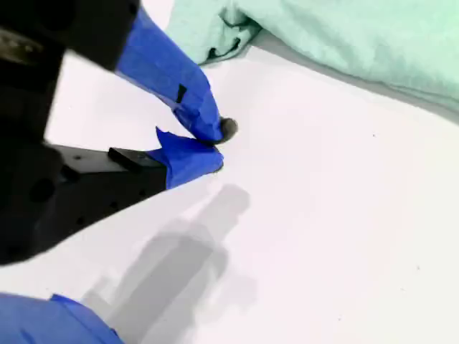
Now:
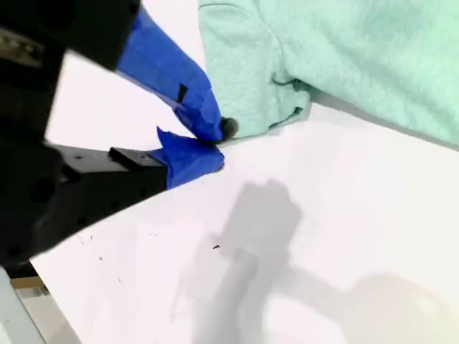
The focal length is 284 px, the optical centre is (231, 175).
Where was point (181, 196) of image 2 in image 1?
[126, 110]
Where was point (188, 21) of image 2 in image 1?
out of view
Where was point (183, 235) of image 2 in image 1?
[115, 142]
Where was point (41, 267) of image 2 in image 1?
out of view
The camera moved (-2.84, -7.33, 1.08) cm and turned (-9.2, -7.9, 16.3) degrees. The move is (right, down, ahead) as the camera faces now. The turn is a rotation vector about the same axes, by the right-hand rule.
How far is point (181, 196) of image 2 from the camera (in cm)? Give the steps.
Same point in image 1: (126, 110)
Lens distortion: small
With the camera's turn undone = (126, 110) rotated by (9.2, 7.9, -16.3) degrees = (145, 92)
Parallax in y = 92 − 196 = -104 px
Pixels from centre = 92 − 175 = -83 px
Depth = (focal length × move down − pixels from centre × move ahead) / parallax = (284 × (-7.33) − (-83) × 1.08) / (-104) = (-2081.72 − (-89.64)) / (-104) = -1992.08 / (-104) = 19.2 cm
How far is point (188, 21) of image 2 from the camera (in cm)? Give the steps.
Same point in image 1: out of view, so can't triangulate
Estimated depth ≈ 20.6 cm
